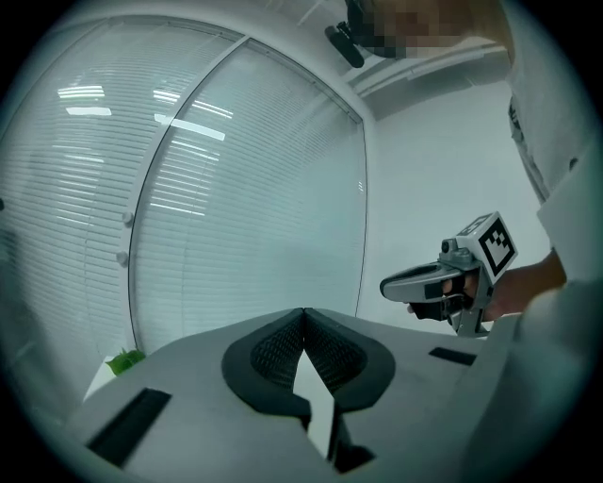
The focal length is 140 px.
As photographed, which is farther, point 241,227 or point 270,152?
point 270,152

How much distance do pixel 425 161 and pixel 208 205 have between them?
1.290m

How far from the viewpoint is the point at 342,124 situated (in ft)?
2.783

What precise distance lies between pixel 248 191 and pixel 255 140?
224mm

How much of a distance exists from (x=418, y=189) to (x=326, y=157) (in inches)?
25.53

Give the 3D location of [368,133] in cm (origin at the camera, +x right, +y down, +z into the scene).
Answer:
(61.2, -98.4, 104.8)

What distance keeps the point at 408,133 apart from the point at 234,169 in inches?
53.31

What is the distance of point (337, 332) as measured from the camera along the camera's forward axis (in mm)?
72

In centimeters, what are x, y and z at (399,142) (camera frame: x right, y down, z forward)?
(80.5, -80.7, 89.4)

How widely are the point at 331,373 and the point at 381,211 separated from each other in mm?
1044

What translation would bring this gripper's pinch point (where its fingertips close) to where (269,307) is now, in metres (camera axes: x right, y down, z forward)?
(-0.132, 0.204, 0.410)

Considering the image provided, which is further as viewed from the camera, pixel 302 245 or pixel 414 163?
pixel 414 163

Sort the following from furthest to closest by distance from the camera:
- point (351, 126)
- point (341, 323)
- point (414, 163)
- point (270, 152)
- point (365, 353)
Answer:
point (351, 126), point (414, 163), point (270, 152), point (341, 323), point (365, 353)

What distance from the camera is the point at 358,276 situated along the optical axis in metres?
0.906

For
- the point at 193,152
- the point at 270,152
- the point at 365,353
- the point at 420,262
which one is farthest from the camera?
the point at 420,262

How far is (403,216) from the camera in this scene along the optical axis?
0.805m

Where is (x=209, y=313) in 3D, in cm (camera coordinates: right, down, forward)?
(-30.2, 23.8, 39.0)

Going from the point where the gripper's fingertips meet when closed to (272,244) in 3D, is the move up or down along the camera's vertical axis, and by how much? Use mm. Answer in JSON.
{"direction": "up", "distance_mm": 40}

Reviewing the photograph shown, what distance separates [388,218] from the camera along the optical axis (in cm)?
87.2

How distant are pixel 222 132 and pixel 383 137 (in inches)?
51.28

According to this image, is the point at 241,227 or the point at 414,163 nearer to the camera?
the point at 241,227

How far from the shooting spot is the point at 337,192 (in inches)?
30.52

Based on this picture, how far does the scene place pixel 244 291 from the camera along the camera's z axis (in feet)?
1.524

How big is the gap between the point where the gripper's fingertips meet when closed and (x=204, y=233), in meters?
0.425

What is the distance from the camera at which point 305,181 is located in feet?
2.072

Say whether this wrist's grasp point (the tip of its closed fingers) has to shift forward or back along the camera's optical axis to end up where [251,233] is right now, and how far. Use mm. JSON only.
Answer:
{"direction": "forward", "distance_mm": 373}

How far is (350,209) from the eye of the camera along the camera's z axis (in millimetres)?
845
